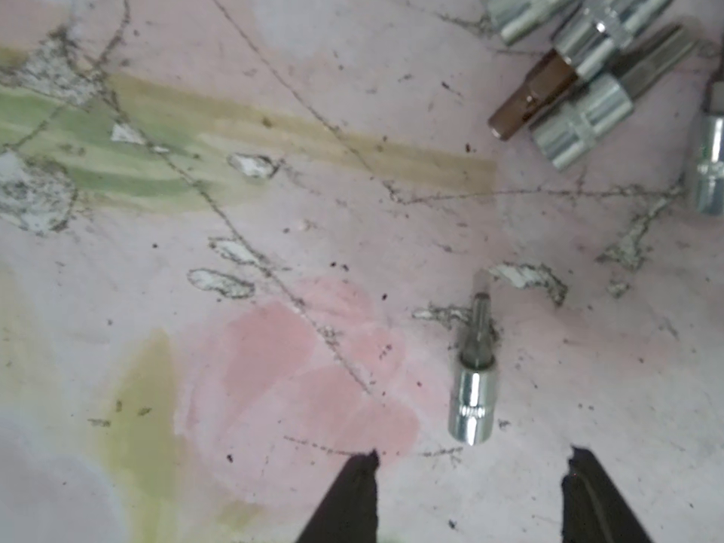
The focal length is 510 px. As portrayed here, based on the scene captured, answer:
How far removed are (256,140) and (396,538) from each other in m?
0.110

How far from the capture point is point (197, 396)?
0.148m

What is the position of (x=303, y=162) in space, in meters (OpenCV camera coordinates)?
(-0.012, -0.022, 0.112)

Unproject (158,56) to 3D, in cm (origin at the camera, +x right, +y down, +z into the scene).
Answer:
(-4.1, -4.2, 10.9)

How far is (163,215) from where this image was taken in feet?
0.414

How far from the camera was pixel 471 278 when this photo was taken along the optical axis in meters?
0.114

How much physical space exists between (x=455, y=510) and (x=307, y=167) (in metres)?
0.096

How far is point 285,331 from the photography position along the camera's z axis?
0.133m

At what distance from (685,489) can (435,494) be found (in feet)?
0.215

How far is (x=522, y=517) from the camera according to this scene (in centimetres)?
14.2

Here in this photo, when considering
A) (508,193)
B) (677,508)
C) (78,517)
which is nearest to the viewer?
(508,193)

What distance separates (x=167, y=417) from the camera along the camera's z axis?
6.06 inches

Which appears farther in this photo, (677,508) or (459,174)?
(677,508)

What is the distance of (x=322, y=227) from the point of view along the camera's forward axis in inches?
4.63

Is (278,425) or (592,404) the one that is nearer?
(592,404)

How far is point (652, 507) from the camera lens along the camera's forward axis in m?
0.131

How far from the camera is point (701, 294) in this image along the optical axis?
0.102 meters

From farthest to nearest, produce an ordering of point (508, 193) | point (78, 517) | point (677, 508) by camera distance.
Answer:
point (78, 517), point (677, 508), point (508, 193)

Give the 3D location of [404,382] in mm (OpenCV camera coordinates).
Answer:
(12, 25, 131)

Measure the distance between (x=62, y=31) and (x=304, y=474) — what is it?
11.4 cm

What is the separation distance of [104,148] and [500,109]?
8.7 cm

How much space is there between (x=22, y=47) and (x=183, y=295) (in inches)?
2.32
